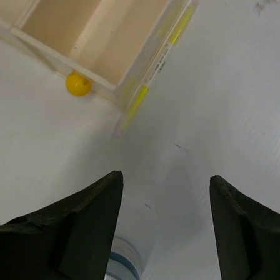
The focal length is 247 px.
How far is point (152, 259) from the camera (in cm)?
23.1
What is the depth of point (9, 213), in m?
0.216
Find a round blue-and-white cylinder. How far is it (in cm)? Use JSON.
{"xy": [123, 272], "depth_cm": 16.8}
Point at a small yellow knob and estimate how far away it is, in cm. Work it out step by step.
Pixel: (78, 83)
Endpoints: (68, 74), (87, 94)
Apparent size = sqrt((87 - 68)^2 + (94 - 74)^2) = 28 px
True size: about 2.0 cm
Distance from the camera = focal length * true size / apparent size = 247 * 2.0 / 28 = 17.6 cm
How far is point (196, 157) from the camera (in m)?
0.239
